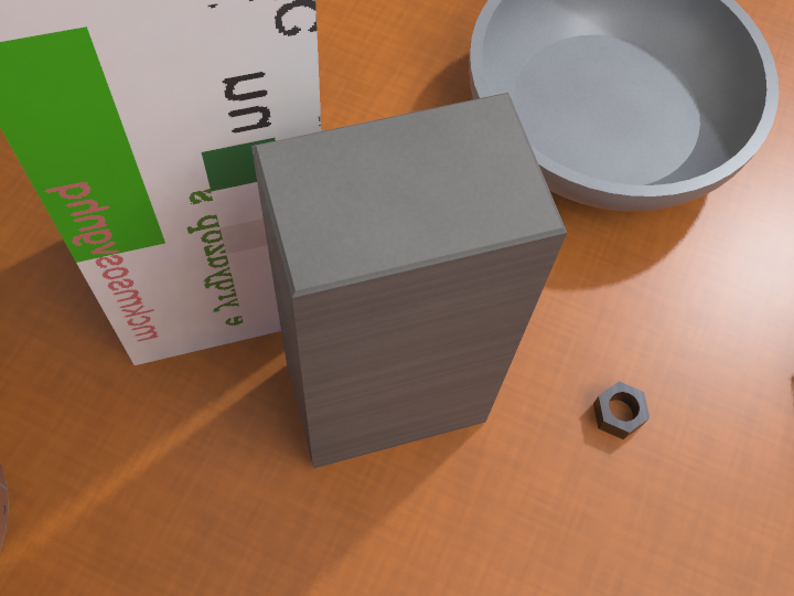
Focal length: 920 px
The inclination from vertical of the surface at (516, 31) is 43 deg.
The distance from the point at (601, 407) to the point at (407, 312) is 10.0 cm.
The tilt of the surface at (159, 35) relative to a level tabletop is 90 deg.
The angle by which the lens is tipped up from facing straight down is 26 deg.
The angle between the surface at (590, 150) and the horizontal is 0 deg.
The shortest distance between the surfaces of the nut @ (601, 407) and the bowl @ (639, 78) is 4.9 cm.
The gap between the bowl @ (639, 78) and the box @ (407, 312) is 4.3 cm.
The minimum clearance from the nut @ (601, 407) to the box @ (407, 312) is 3.1 cm.
